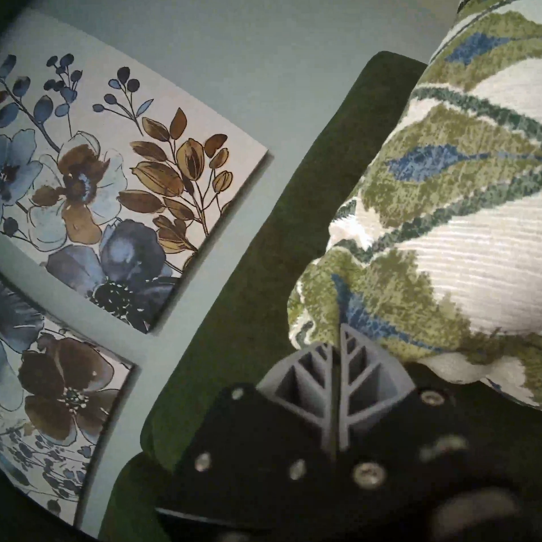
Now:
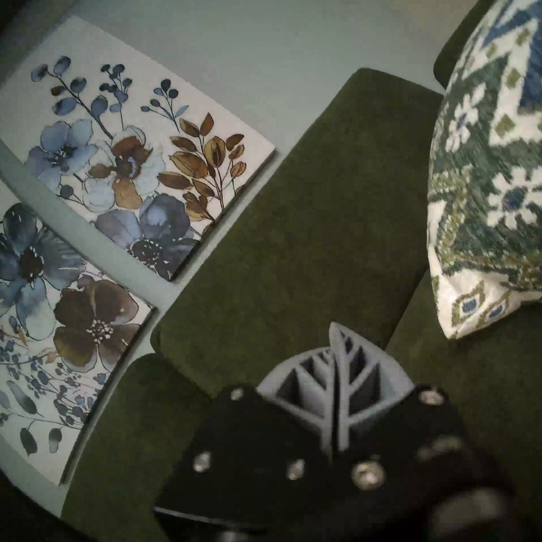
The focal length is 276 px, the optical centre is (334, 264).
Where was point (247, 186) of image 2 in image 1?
[236, 202]
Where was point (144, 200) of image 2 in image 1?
[103, 230]
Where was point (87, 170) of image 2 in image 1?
[32, 196]
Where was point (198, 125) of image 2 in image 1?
[167, 125]
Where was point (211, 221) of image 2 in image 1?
[192, 251]
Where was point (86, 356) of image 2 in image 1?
[65, 428]
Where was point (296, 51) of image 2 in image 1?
[286, 28]
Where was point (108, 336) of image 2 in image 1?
[84, 405]
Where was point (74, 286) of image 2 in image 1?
[34, 347]
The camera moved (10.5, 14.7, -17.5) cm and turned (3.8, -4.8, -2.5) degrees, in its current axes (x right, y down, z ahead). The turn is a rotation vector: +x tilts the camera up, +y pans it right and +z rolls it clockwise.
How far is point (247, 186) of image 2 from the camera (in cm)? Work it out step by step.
In image 1: (236, 202)
Lens distortion: small
Without the rotation = (236, 202) rotated by (-3.8, 4.8, 2.5) degrees = (265, 219)
Parallax in y = 219 - 186 = 33 px
Pixels from centre = 219 - 264 = -45 px
Depth = (focal length × move down - pixels from centre × move ahead) / parallax = (276 × 14.7 - (-45) × (-17.5)) / 33 = (4057.2 - 787.5) / 33 = 3269.7 / 33 = 99.1 cm
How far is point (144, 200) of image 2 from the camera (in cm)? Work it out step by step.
In image 1: (103, 230)
Lens distortion: too large to triangulate
Depth by eye ≈ 84.8 cm
